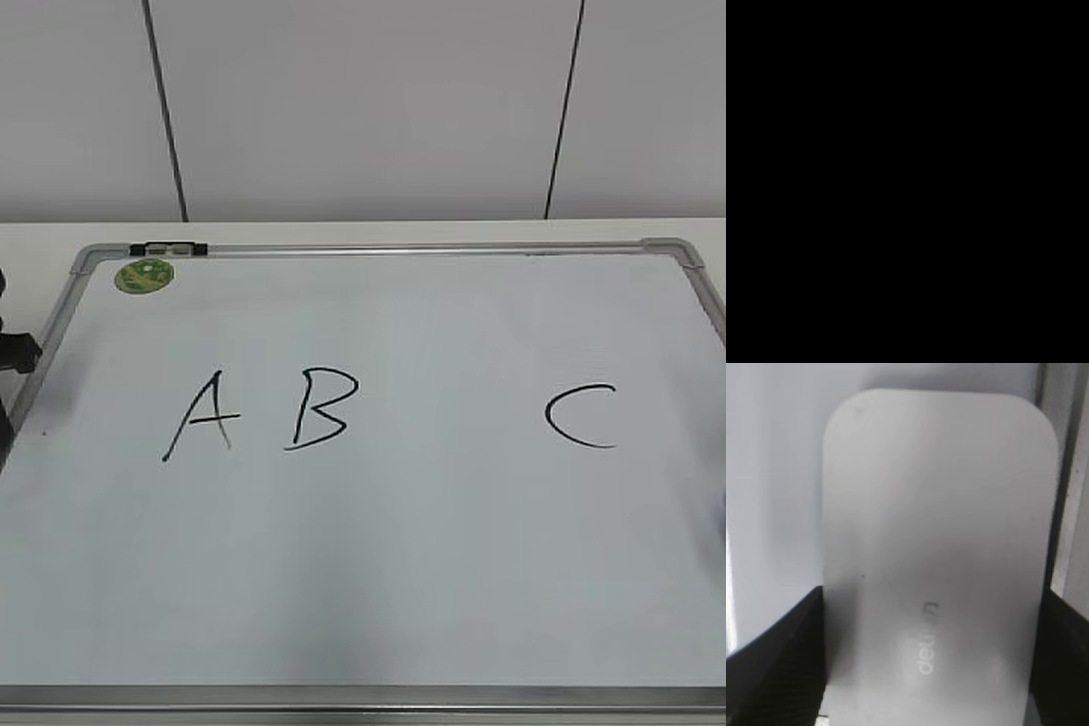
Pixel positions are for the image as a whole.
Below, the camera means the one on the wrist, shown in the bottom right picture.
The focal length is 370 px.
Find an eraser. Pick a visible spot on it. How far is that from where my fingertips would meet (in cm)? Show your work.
Where the fingertips would meet: pixel (927, 608), depth ≈ 12.1 cm
Eraser: pixel (937, 499), depth ≈ 9.8 cm
Ahead = object depth - fingertip depth = 9.8 - 12.1 = -2.3 cm
Right of the fingertips ≈ 0.3 cm
Down from the fingertips ≈ -3.4 cm
Straight-line distance = √(ahead² + right² + down²) = √((-2.3)² + 0.3² + (-3.4)²) = 4.1 cm
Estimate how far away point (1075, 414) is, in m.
0.12
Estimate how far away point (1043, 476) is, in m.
0.10
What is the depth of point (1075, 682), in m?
0.08
